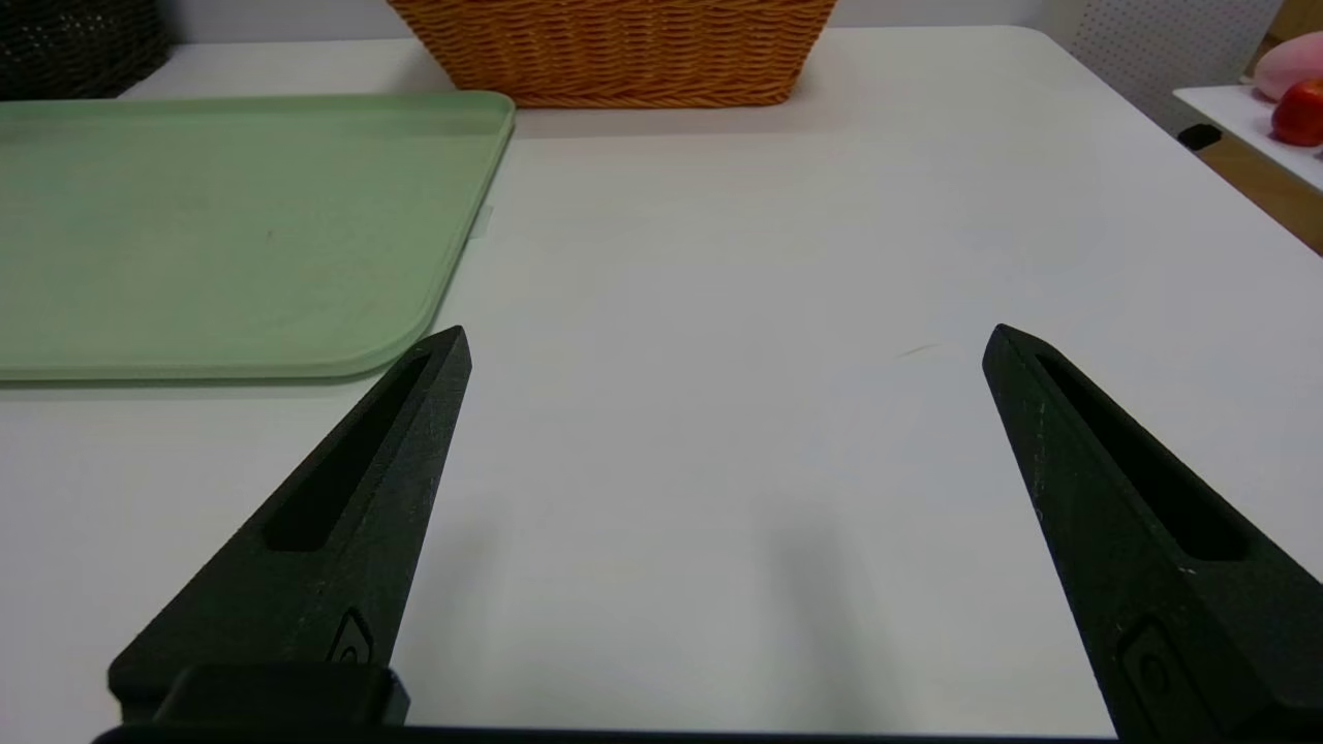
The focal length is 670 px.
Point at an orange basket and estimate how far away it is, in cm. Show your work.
Pixel: (562, 53)
Edge pixels: (431, 53), (807, 53)
Span in the image = 807 - 431 = 376 px
Actual span ≈ 23.2 cm
Distance = focal length * actual span / span in the image = 670 * 23.2 / 376 = 41.3 cm
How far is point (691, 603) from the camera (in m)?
0.188
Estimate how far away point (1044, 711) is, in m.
0.164
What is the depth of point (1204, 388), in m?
0.247
